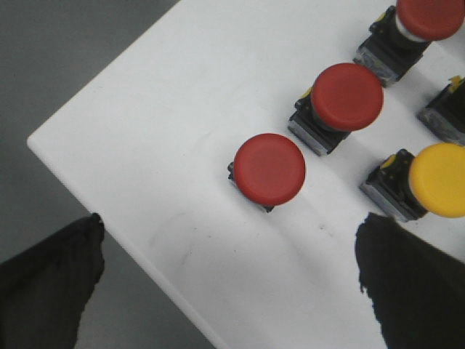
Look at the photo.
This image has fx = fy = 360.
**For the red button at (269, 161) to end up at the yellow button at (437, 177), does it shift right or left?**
Right.

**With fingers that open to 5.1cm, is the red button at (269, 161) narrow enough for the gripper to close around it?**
Yes.

